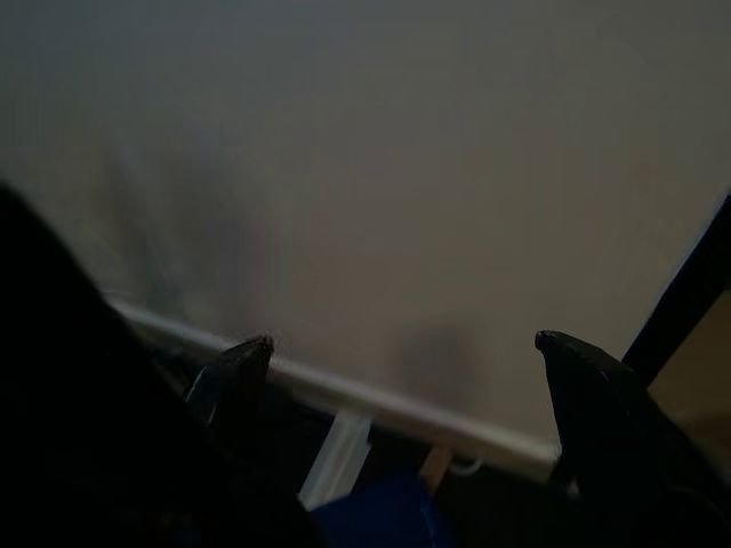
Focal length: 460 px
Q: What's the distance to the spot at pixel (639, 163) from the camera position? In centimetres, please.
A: 27.4 centimetres
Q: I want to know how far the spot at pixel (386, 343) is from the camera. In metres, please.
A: 0.498 metres
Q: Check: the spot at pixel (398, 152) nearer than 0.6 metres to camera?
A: yes
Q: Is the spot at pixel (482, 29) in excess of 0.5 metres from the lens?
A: no
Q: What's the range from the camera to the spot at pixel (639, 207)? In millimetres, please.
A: 292 millimetres
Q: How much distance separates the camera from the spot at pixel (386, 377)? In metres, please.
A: 0.556 metres
